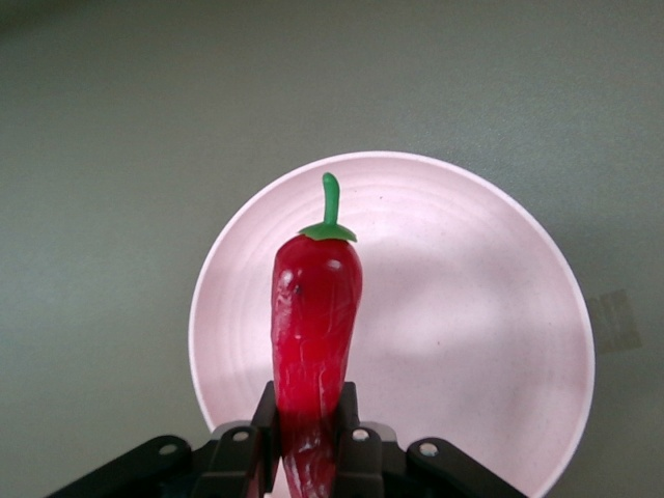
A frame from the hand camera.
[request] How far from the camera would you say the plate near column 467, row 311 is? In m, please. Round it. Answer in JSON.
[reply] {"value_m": 0.21}
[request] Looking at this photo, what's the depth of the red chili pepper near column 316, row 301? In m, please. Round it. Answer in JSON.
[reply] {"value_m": 0.12}
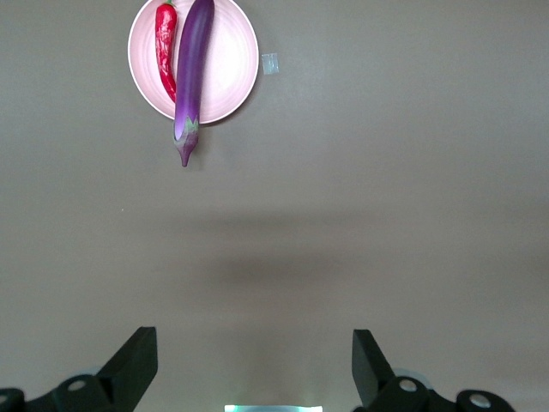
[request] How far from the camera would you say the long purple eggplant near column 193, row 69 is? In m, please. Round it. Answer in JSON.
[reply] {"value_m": 0.48}
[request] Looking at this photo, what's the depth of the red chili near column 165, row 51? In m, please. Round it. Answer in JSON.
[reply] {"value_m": 0.50}
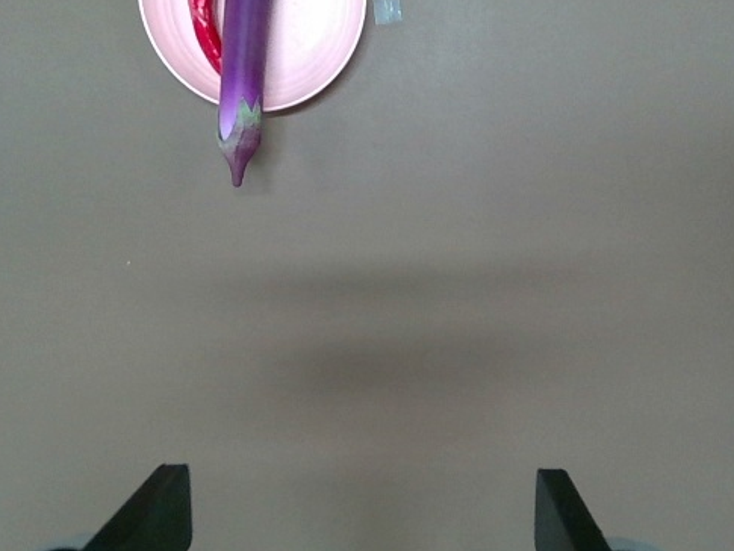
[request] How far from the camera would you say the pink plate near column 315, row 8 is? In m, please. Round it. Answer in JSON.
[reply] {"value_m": 0.52}
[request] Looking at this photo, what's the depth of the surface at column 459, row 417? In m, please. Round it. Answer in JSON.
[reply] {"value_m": 0.61}
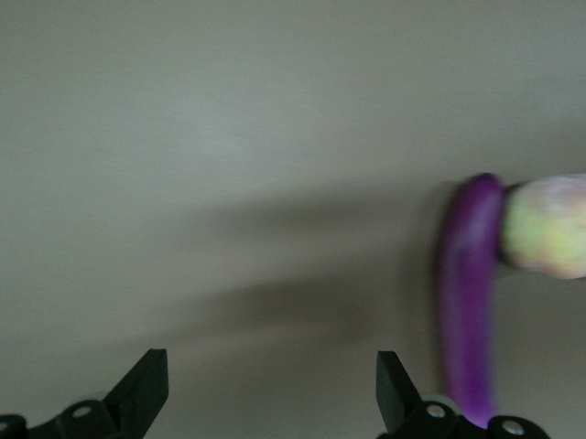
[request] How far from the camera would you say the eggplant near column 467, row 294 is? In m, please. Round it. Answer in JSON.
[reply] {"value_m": 0.25}
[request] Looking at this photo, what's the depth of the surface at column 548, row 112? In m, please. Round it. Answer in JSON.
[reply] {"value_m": 0.27}
